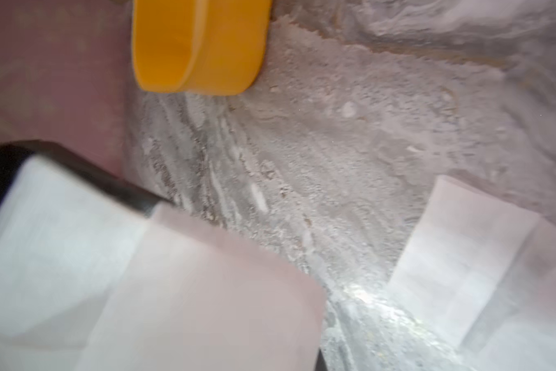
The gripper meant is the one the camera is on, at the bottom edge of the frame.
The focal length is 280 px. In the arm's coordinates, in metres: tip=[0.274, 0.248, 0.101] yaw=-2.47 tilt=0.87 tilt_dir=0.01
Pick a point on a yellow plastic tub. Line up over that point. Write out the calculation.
Yellow plastic tub: at (207, 48)
Going straight down, the gripper lands at: (412, 302)
Error right in the image: about -0.120 m
Error up in the image: about 0.159 m
Image right, in the arm's axes = (cos(yaw), sin(yaw)) = (cos(-2.47), sin(-2.47)) = (-0.783, -0.622)
Image up, in the arm's axes = (-sin(yaw), cos(yaw)) = (0.622, -0.783)
Move = error right * image right + error up * image up = -0.120 * (-0.783, -0.622) + 0.159 * (0.622, -0.783) = (0.193, -0.050) m
Target = tip + move = (0.274, 0.248) + (0.193, -0.050) = (0.467, 0.198) m
Length of the move = sqrt(0.193^2 + (-0.050)^2) = 0.199 m
Already lined up (within 0.02 m)? 0.199 >= 0.02, so no
